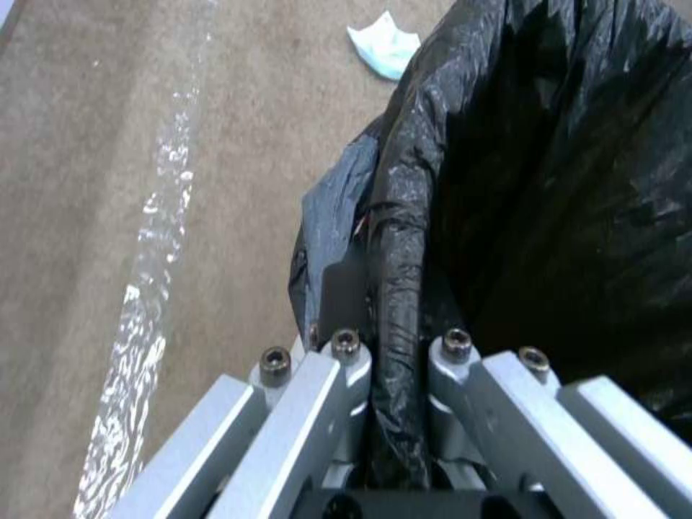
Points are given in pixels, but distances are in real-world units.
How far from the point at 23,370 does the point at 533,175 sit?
1.482ft

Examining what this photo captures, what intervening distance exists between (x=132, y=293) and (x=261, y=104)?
251 millimetres

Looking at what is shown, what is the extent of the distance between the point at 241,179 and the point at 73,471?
28.6 centimetres

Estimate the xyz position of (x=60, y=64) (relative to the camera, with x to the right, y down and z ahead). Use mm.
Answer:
(-360, -185, 437)

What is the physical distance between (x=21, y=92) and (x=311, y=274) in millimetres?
487

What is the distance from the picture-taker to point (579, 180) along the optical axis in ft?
0.58

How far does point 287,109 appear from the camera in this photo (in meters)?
0.50

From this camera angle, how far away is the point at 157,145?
0.44 m

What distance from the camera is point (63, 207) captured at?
389 mm

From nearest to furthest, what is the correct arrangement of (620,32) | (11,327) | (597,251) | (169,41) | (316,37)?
(620,32)
(597,251)
(11,327)
(169,41)
(316,37)

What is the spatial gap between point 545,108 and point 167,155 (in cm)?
42.5

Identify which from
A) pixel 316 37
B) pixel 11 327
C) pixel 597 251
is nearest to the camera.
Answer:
pixel 597 251

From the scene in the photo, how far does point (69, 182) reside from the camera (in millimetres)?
399

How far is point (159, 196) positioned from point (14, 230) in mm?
142

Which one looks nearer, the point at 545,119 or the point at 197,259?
the point at 545,119

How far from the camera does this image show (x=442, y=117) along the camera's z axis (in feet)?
0.37

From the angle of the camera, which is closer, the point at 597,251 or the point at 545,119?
the point at 545,119

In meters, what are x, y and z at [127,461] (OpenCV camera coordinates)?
(-0.211, 0.146, 0.336)

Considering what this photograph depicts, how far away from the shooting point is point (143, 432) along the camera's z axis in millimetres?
346

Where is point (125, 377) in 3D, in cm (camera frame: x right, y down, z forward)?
(-22.5, 9.0, 35.6)

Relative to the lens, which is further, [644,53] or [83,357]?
[83,357]

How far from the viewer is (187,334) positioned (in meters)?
0.38

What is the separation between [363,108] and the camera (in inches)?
21.29
